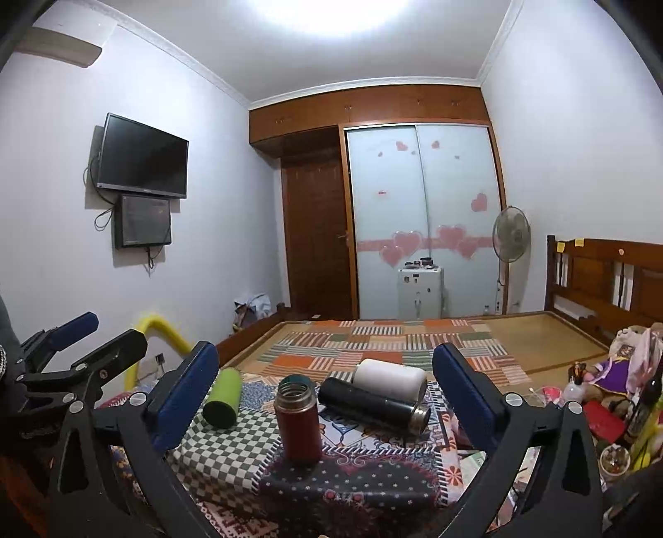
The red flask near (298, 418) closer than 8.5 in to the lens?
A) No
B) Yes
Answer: A
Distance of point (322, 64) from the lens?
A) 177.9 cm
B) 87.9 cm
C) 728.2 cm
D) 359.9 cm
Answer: A
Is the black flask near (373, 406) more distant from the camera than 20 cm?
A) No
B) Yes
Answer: B
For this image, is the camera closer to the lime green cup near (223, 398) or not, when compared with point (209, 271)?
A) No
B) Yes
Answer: B
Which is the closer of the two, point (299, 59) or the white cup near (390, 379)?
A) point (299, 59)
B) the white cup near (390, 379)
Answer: B
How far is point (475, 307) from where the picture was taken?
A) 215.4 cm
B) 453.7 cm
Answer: A
